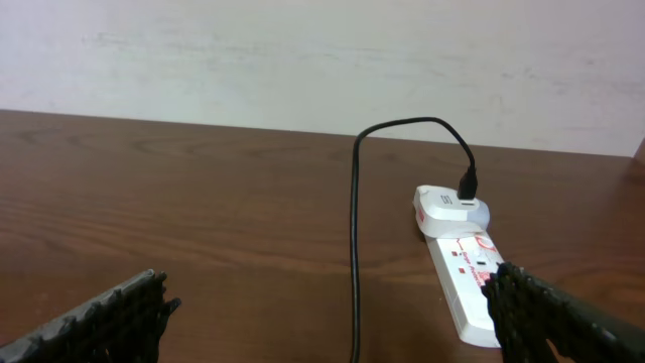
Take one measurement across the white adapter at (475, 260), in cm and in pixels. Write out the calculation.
Physical span: about 6.6 cm
Edges: (437, 274), (498, 252)
Apparent span = sqrt((498 - 437)^2 + (274 - 252)^2) = 65 px
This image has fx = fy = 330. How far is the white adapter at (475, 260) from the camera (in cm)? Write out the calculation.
Distance = focal length * physical span / apparent span = 330 * 6.6 / 65 = 33.5 cm
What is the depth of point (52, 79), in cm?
59.9
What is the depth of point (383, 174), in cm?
49.0
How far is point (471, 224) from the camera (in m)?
0.333
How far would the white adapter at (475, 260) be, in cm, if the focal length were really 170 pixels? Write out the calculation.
Distance = focal length * physical span / apparent span = 170 * 6.6 / 65 = 17.3 cm
